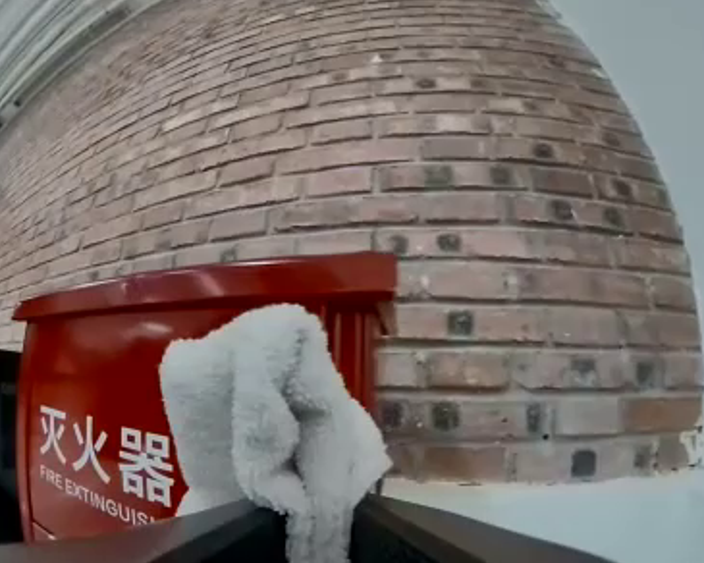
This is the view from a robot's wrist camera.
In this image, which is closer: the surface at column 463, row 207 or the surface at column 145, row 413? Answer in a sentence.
The surface at column 145, row 413 is nearer the lens.
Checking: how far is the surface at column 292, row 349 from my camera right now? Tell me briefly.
Close to 8.0 centimeters.
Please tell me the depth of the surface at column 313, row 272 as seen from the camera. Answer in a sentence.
It's about 13.9 centimeters away.
